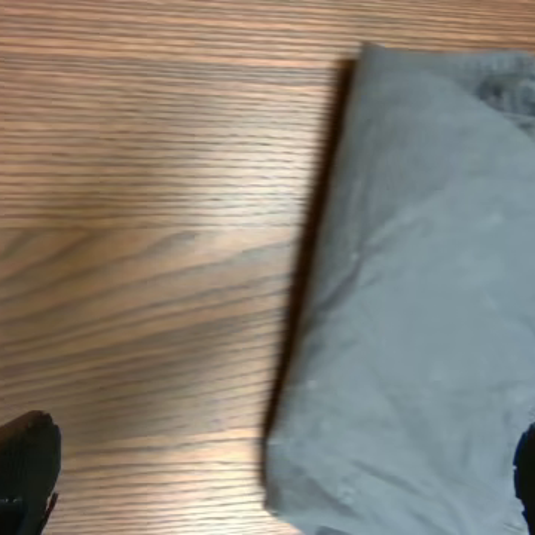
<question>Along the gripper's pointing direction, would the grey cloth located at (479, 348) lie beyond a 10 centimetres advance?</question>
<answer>Yep.</answer>
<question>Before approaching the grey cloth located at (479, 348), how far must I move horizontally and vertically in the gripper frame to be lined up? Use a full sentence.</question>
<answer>To line the gripper up with the grey cloth located at (479, 348) in its own frame, it should move 11.1 centimetres right and 9.4 centimetres down.</answer>
